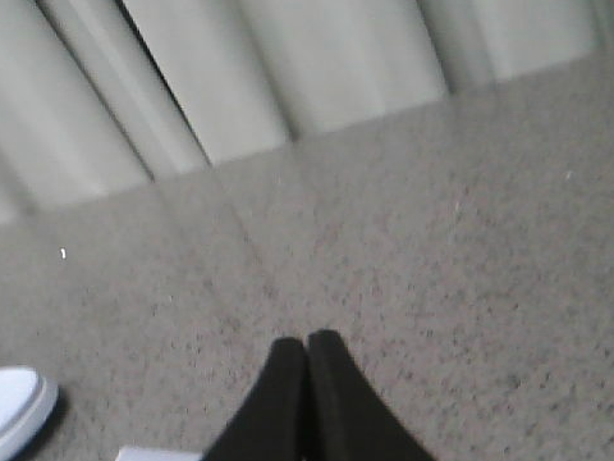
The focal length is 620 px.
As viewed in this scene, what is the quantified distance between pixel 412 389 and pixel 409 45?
0.37 metres

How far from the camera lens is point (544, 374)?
289mm

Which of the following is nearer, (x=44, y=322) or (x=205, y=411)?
(x=205, y=411)

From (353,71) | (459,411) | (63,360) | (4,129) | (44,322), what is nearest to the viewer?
(459,411)

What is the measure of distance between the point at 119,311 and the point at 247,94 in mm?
261

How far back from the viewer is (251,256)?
47.5 cm

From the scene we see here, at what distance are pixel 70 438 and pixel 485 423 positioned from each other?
240 mm

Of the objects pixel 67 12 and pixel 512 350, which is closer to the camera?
pixel 512 350

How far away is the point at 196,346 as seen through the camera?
0.41 m

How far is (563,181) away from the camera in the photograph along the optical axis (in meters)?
0.41

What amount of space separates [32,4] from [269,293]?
39.9 cm

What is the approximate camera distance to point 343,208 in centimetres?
48.3

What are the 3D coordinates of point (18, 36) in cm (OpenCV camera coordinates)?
(-28.8, -19.4, 62.6)

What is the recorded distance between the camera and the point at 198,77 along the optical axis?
0.62 metres

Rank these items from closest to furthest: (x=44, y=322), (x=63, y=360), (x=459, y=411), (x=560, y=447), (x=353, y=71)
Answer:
(x=560, y=447) → (x=459, y=411) → (x=63, y=360) → (x=44, y=322) → (x=353, y=71)

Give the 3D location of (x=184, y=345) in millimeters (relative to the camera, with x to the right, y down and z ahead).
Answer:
(-80, 75, 412)

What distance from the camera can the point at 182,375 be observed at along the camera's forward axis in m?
0.39

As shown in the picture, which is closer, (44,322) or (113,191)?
(44,322)

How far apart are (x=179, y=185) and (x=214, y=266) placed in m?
0.19

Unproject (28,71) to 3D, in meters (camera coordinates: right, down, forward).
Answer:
(-0.286, -0.164, 0.645)

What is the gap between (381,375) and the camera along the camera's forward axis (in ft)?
1.06

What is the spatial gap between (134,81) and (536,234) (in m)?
0.43

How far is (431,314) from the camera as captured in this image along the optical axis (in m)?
0.35
